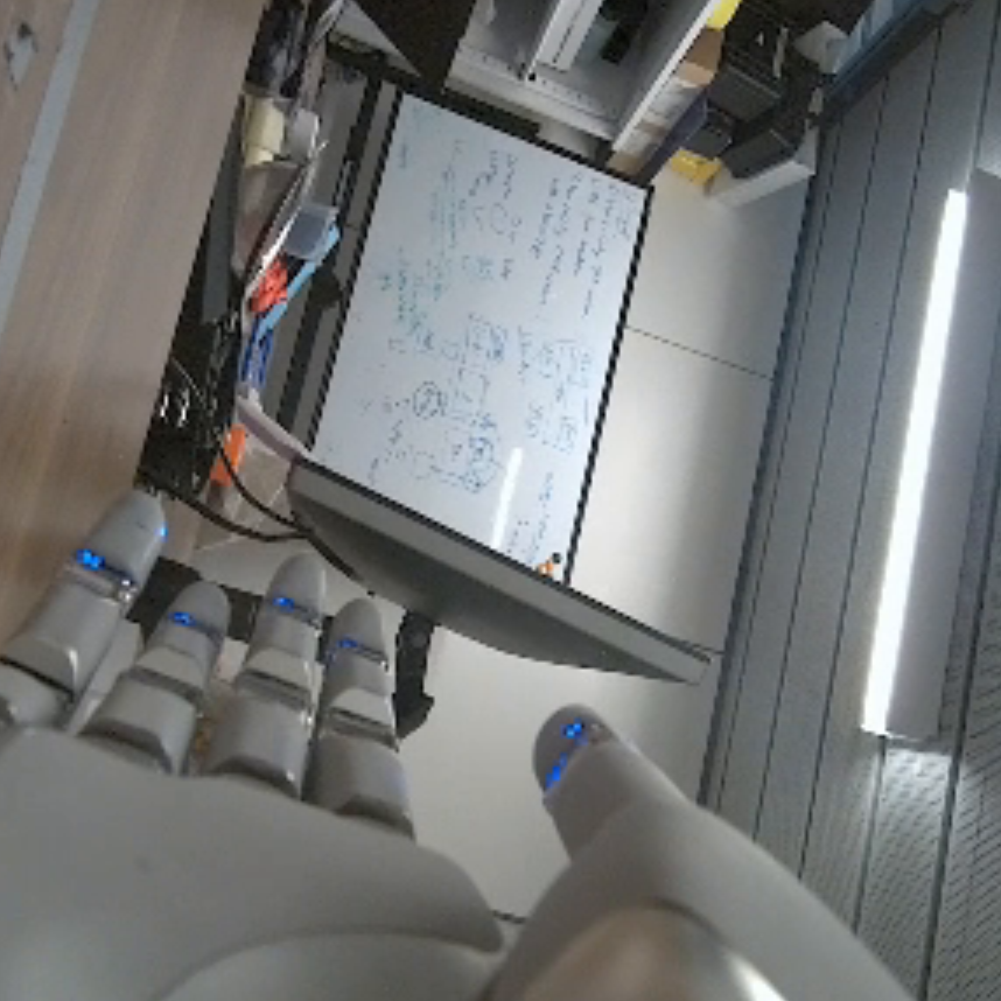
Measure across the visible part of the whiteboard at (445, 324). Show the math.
Physical size ≈ 72.8 cm
Opposite edges: (352, 300), (609, 366)
Apparent size = √((609 − 352)² + (366 − 300)²) = 265 px
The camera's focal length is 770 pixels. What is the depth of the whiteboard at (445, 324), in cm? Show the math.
Depth = focal length × physical size / apparent size = 770 × 72.8 / 265 = 211.5 cm
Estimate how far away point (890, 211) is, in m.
2.15
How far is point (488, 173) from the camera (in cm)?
209.4
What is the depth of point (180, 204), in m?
0.45
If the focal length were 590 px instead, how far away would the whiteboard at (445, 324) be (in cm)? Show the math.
Depth = focal length × physical size / apparent size = 590 × 72.8 / 265 = 162.1 cm
